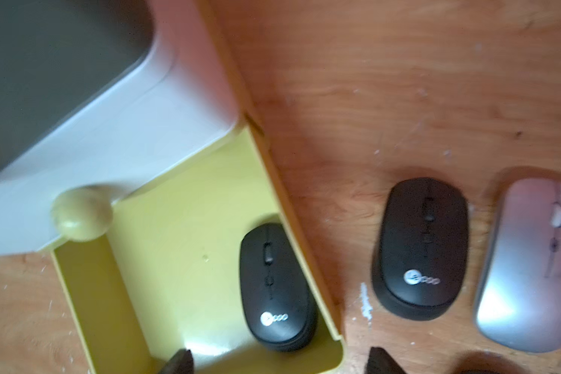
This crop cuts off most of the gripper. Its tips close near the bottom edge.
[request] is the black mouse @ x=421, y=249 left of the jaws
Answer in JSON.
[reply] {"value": false}
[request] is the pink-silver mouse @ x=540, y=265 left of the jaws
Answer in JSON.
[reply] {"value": false}
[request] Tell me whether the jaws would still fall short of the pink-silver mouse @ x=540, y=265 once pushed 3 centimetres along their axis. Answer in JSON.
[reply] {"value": true}
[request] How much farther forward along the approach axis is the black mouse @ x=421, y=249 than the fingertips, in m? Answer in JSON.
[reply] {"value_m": 0.087}
